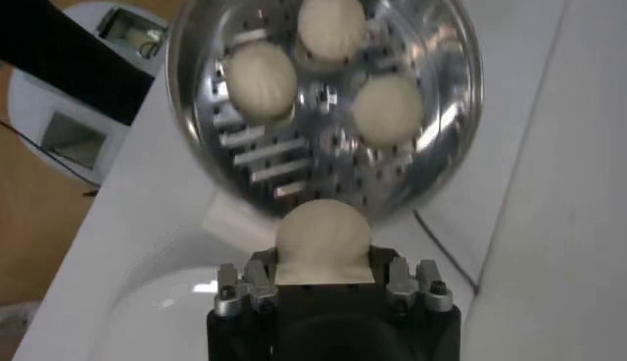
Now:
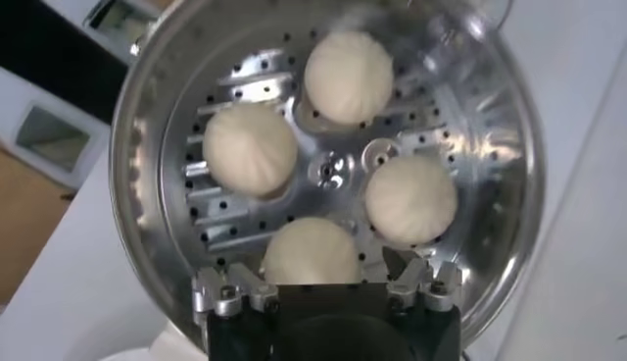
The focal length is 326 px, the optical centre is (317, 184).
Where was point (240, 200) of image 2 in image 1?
[256, 123]
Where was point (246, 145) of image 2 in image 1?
[259, 70]
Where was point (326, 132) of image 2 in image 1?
[318, 70]
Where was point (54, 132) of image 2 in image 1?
[74, 135]
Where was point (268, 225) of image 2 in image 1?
[280, 139]
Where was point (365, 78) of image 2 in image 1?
[343, 18]
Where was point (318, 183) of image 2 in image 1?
[316, 107]
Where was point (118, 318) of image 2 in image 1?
[158, 254]
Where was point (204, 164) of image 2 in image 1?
[227, 94]
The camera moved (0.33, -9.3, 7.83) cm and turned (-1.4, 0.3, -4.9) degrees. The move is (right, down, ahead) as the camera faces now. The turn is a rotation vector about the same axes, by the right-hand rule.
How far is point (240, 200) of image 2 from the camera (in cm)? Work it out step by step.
Match in image 1: (256, 123)
Lens distortion: small
Without the rotation = (256, 123) rotated by (1.4, -0.3, 4.9) degrees = (260, 110)
Parallax in y = 110 - 200 = -90 px
Pixels from centre = 110 - 184 = -74 px
Depth = (focal length · move down - pixels from centre · move ahead) / parallax = (326 · (-9.3) - (-74) · 7.83) / (-90) = (-3031.8 - (-579.42)) / (-90) = -2452.38 / (-90) = 27.2 cm
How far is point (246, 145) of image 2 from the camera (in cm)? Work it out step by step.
Match in image 1: (259, 70)
Lens distortion: small
Without the rotation = (259, 70) rotated by (1.4, -0.3, 4.9) degrees = (267, 56)
Parallax in y = 56 - 145 = -89 px
Pixels from centre = 56 - 184 = -128 px
Depth = (focal length · move down - pixels from centre · move ahead) / parallax = (326 · (-9.3) - (-128) · 7.83) / (-89) = (-3031.8 - (-1002.24)) / (-89) = -2029.56 / (-89) = 22.8 cm
